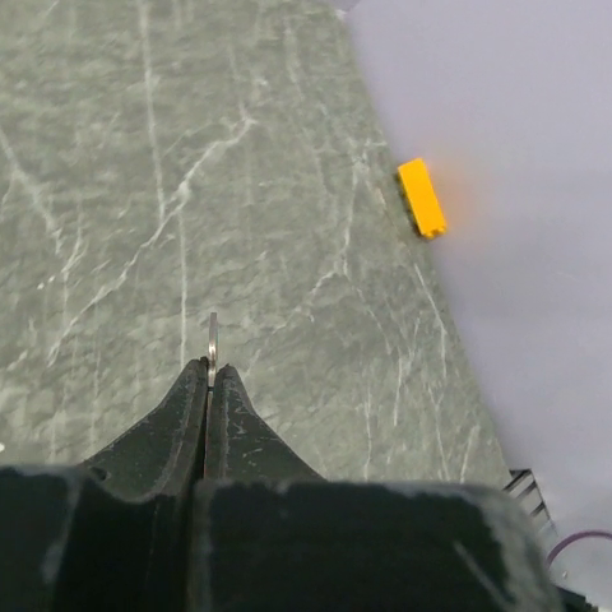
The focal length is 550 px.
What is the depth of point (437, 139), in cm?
75.6
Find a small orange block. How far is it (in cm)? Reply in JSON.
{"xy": [413, 175], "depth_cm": 72.8}
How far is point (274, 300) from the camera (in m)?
0.557
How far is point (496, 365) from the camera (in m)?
0.756
